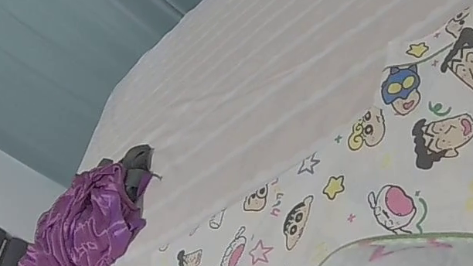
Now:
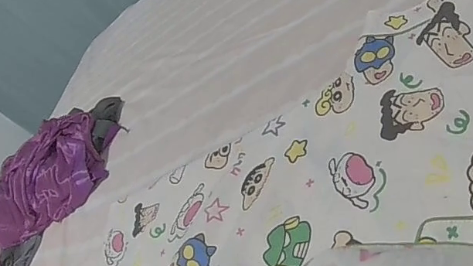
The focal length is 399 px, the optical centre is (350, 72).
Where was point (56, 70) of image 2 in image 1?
[81, 121]
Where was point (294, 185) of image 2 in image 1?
[336, 222]
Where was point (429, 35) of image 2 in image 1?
[452, 62]
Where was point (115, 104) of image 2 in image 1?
[145, 152]
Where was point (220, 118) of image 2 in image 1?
[253, 160]
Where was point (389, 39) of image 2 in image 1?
[412, 68]
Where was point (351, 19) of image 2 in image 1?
[372, 50]
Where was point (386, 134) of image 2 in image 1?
[422, 164]
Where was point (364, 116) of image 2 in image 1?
[398, 147]
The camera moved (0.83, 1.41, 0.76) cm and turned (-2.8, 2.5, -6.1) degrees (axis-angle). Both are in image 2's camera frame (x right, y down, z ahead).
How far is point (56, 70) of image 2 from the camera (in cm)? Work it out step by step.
In image 1: (81, 121)
Lens distortion: too large to triangulate
Depth by eye ≈ 184.2 cm
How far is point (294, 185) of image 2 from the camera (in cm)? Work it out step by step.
In image 1: (336, 222)
Lens distortion: too large to triangulate
Depth by eye ≈ 34.1 cm
